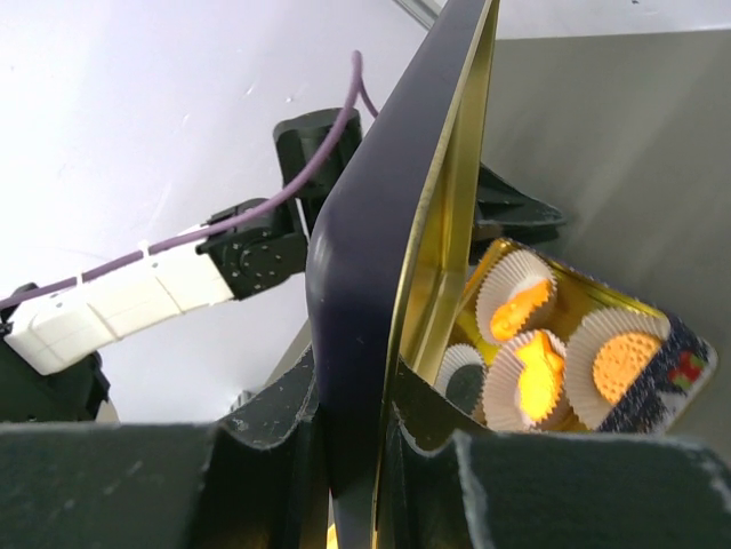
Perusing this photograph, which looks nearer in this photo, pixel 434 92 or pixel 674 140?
pixel 434 92

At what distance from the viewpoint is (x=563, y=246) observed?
380 millimetres

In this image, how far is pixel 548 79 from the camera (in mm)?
489

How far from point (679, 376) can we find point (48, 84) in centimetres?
74.9

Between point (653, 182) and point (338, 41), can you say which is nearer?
point (653, 182)

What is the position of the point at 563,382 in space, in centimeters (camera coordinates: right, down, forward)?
(13.1, 6.9, 29.4)

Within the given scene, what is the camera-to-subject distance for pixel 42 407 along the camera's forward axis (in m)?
0.37

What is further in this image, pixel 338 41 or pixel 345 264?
pixel 338 41

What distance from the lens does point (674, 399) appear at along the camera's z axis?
0.25m

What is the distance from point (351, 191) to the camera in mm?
80

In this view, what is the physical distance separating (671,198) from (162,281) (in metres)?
0.39

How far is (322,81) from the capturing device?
666mm

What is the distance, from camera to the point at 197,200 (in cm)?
69.8

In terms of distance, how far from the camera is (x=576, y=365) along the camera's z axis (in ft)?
0.96

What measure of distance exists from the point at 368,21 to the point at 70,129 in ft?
1.47

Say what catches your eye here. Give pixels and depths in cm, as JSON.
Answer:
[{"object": "cookies", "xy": [623, 359], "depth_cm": 27.2}, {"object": "tin", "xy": [668, 384], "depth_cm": 24.5}]

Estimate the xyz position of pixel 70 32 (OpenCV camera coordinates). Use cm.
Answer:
(-37.7, -31.3, 56.5)

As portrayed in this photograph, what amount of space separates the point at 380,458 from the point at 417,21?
71.3cm
